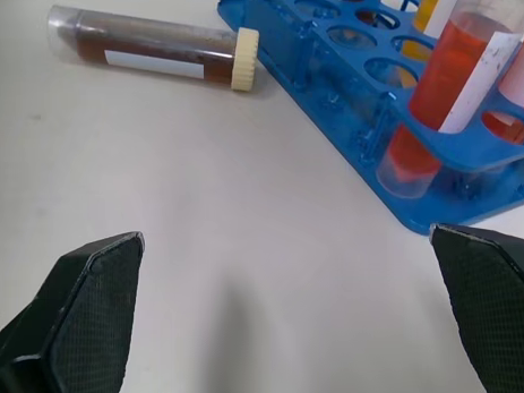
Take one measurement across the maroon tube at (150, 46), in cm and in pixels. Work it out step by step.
Physical size ≈ 2.7 cm
Opposite edges: (148, 72), (154, 20)
Size in pixels = √((154 − 148)² + (72 − 20)²) = 52 px
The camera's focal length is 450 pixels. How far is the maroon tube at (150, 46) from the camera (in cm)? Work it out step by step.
Depth = focal length × physical size ÷ size in pixels = 450 × 2.7 ÷ 52 = 23.4 cm
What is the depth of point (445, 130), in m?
0.193
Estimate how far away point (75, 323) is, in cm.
6.6
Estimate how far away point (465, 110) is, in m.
0.184
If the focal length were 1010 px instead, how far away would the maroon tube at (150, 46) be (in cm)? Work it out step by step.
Depth = focal length × physical size ÷ size in pixels = 1010 × 2.7 ÷ 52 = 52.4 cm
